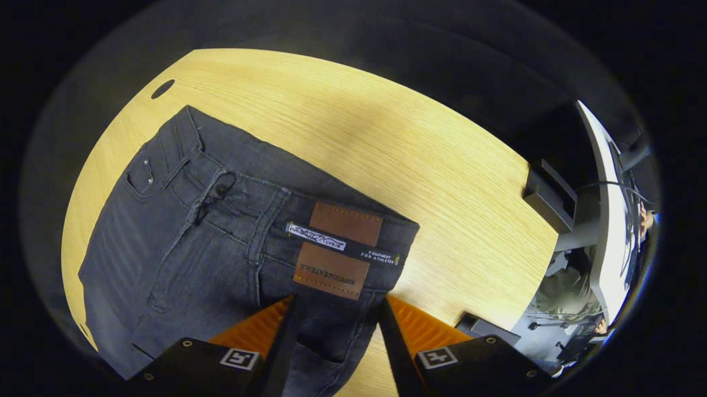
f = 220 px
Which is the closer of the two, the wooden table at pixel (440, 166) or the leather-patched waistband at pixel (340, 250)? the leather-patched waistband
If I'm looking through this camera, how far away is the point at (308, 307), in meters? approx. 0.123 m
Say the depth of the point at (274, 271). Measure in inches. approx. 5.0 in
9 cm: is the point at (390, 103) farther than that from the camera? yes
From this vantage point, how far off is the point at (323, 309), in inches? approx. 4.8 in
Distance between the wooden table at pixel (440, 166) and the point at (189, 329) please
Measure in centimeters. approx. 26.1 cm
